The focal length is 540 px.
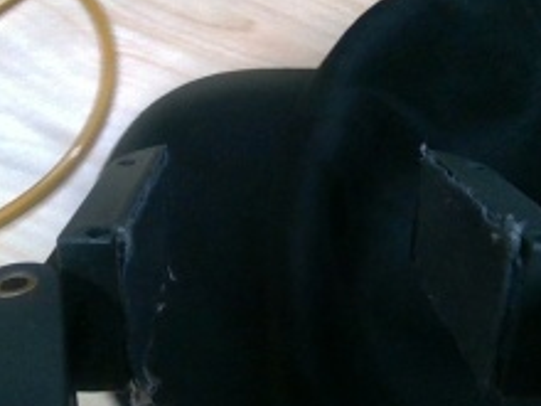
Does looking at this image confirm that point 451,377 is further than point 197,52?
No

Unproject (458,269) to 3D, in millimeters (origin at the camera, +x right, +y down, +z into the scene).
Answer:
(30, 10, 88)

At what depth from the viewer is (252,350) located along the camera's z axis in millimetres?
172

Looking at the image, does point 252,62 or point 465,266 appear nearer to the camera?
point 465,266

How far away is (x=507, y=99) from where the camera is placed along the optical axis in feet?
0.709

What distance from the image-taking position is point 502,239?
7.5 centimetres

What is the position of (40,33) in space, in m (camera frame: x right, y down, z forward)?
(-0.098, -0.072, 0.217)

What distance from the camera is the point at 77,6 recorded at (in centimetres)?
22.6

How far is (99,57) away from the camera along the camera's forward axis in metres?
0.217

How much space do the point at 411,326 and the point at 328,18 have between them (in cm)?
14.7

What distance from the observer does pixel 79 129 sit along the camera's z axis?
20.2 cm

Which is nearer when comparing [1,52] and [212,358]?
[212,358]

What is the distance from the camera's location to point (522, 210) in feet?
0.258

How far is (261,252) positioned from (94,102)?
0.298 feet

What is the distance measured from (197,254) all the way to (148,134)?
5.0cm

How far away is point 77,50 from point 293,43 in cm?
9.5

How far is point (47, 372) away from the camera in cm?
5.4
